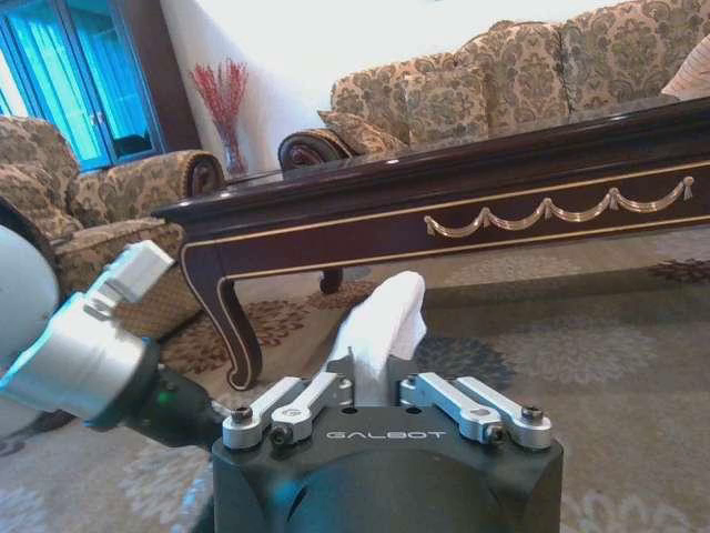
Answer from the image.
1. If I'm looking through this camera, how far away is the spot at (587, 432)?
The spot at (587, 432) sits about 29.5 inches away.
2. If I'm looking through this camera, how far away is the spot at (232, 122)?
The spot at (232, 122) sits about 117.3 inches away.
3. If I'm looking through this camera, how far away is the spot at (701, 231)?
The spot at (701, 231) sits about 60.8 inches away.
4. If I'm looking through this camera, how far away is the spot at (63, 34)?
The spot at (63, 34) sits about 111.4 inches away.
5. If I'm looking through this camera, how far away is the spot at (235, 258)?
The spot at (235, 258) sits about 40.4 inches away.
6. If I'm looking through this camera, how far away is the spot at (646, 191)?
The spot at (646, 191) sits about 29.4 inches away.
